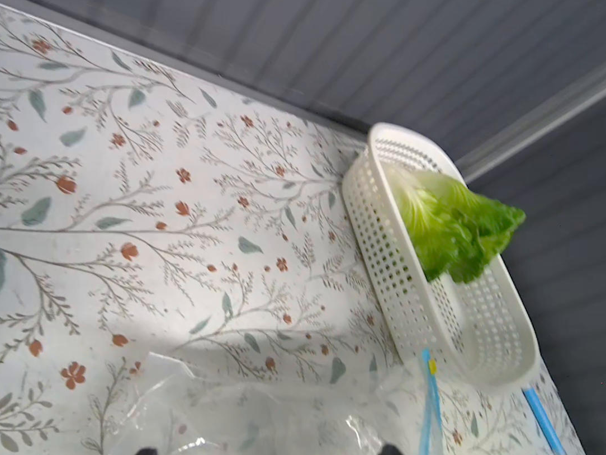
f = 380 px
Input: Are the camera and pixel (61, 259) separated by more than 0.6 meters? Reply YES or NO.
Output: NO
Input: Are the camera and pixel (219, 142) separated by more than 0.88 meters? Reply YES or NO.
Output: NO
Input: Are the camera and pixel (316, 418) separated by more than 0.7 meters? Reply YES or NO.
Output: NO
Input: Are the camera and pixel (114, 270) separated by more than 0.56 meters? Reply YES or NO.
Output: NO
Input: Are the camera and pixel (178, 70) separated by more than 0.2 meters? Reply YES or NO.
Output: YES
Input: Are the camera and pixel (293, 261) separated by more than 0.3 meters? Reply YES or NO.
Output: YES
